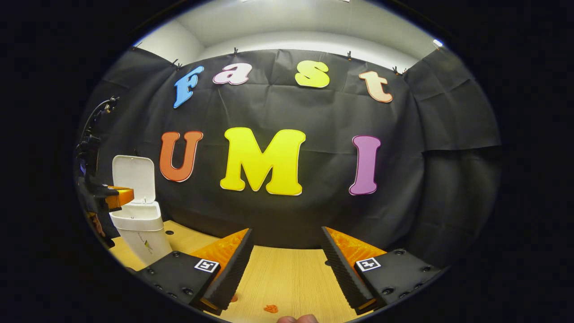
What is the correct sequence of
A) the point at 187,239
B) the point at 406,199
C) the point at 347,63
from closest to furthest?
the point at 187,239
the point at 406,199
the point at 347,63

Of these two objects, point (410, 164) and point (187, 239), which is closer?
point (187, 239)

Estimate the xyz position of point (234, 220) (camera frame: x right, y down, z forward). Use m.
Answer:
(-0.243, 0.283, 0.587)

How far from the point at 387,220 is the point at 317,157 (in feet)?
1.840

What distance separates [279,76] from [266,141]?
1.517 feet

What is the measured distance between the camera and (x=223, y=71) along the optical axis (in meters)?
0.622

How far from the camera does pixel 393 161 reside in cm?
60.0

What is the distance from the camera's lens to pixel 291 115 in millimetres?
616

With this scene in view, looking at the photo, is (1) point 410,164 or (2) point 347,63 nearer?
(1) point 410,164

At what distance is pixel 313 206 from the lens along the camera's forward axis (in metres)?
0.576

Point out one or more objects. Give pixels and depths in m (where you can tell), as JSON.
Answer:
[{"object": "wooden table", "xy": [291, 273], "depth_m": 0.427}, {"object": "pale wall", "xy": [287, 31]}]

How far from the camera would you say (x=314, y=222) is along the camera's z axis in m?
0.591

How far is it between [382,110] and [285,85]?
57.4cm

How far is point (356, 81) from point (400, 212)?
3.052 feet

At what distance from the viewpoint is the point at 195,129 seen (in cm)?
57.9

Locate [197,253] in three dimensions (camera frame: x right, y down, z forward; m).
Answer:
(-0.072, 0.080, 0.077)

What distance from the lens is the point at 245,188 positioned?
0.573 m

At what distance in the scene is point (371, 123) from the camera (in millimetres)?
621
